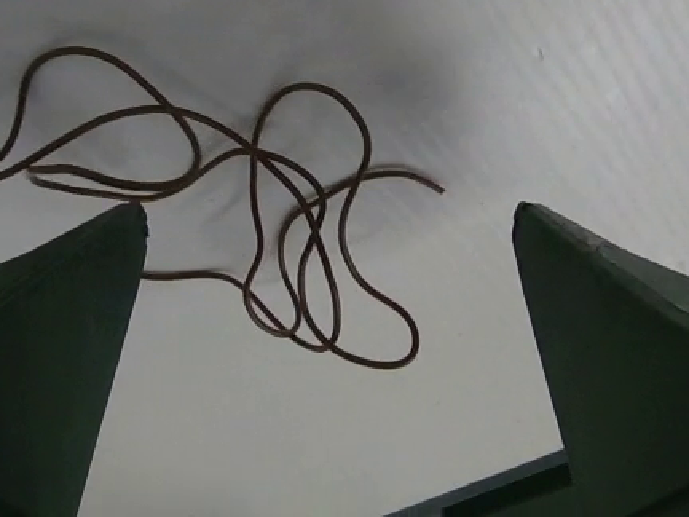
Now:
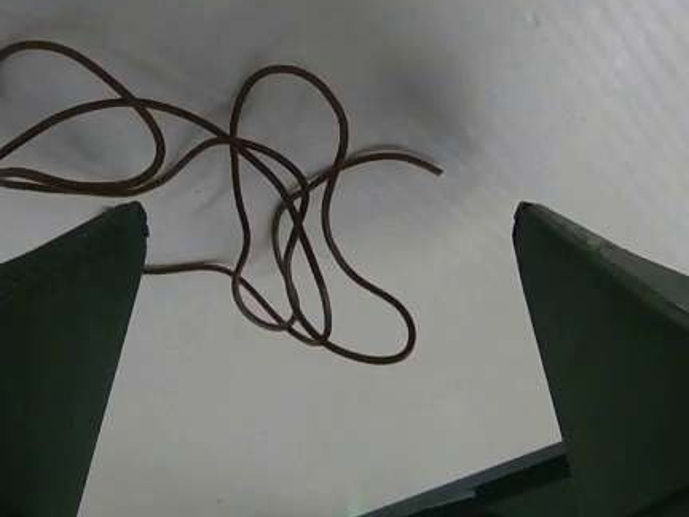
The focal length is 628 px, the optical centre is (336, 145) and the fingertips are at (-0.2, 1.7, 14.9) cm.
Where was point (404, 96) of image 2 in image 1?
[415, 117]
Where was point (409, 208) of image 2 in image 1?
[412, 223]
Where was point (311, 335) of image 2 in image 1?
[318, 340]
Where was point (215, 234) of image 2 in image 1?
[224, 241]
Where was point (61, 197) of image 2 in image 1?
[83, 198]
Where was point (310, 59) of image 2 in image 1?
[335, 78]
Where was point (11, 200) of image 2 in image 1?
[38, 199]
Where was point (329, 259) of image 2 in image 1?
[341, 265]
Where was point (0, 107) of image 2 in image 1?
[36, 109]
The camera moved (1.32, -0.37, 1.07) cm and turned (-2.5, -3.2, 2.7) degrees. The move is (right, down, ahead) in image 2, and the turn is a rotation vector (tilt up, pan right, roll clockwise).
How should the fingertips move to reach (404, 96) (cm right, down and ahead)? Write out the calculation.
Match in image 1: (415, 117)
Lens distortion: small
With the camera's turn undone = (415, 117) rotated by (2.5, 3.2, -2.7) degrees = (449, 85)
Disparity in x = 449 − 404 = 45 px
Pixels from centre = 449 − 336 = 113 px
Depth = (focal length × move right − pixels from centre × move ahead) ÷ disparity = (628 × 1.32 − 113 × 1.07) ÷ 45 = (828.96 − 120.91) ÷ 45 = 708.05 ÷ 45 = 15.7 cm
Right of the camera = (x − centre x) × depth ÷ focal length = (404 − 336) × 15.7 ÷ 628 = 1.7 cm
Down from the camera = (y − centre y) × depth ÷ focal length = (96 − 145) × 15.7 ÷ 628 = -1.2 cm
Offset = (right, down, depth) − fingertips = (1.7, -1.2, 15.7) − (-0.2, 1.7, 14.9) = (1.9, -2.9, 0.8) cm
Is that point where the fingertips would close? no
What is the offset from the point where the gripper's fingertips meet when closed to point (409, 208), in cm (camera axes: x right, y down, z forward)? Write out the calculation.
Match in image 1: (412, 223)
Lens distortion: small
With the camera's turn undone = (412, 223) rotated by (2.5, 3.2, -2.7) degrees = (450, 191)
Disparity in x = 450 − 409 = 41 px
Pixels from centre = 450 − 336 = 114 px
Depth = (focal length × move right − pixels from centre × move ahead) ÷ disparity = (628 × 1.32 − 114 × 1.07) ÷ 41 = (828.96 − 121.98) ÷ 41 = 706.98 ÷ 41 = 17.2 cm
Right of the camera = (x − centre x) × depth ÷ focal length = (409 − 336) × 17.2 ÷ 628 = 2.0 cm
Down from the camera = (y − centre y) × depth ÷ focal length = (208 − 145) × 17.2 ÷ 628 = 1.7 cm
Offset = (right, down, depth) − fingertips = (2.0, 1.7, 17.2) − (-0.2, 1.7, 14.9) = (2.2, 0.0, 2.3) cm
Is that point where the fingertips would close? maybe
